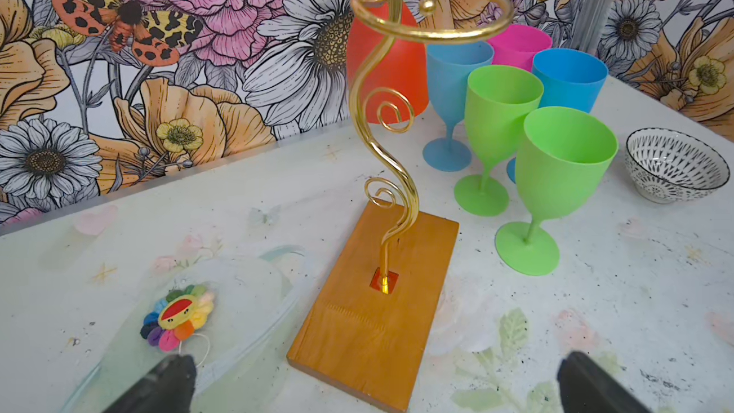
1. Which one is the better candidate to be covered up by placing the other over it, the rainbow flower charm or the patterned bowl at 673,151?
the rainbow flower charm
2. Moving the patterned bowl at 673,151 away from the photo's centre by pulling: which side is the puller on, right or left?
right
